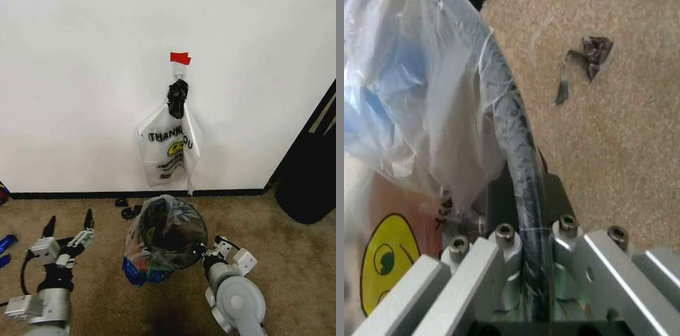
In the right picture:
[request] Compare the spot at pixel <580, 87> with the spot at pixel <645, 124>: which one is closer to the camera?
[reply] the spot at pixel <645, 124>
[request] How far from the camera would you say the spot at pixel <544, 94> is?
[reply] approximately 36.0 cm
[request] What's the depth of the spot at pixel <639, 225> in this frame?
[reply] approximately 27.9 cm
